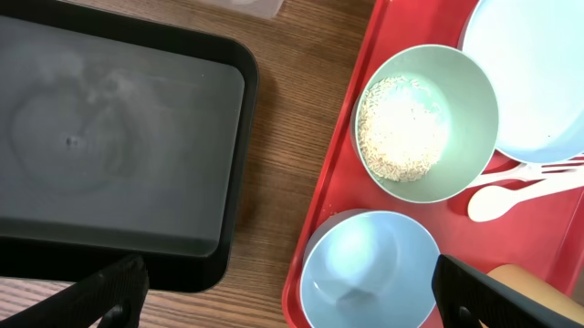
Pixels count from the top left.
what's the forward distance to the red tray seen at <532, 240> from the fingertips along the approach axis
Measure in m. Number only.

0.173

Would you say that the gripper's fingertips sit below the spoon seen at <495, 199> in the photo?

yes

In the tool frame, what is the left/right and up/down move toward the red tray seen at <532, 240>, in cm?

right by 25.4 and down by 13.6

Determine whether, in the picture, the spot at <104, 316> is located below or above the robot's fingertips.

below

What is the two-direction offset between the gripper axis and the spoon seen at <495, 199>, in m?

right by 0.198 and down by 0.083

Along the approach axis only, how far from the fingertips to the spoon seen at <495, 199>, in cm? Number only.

17.1

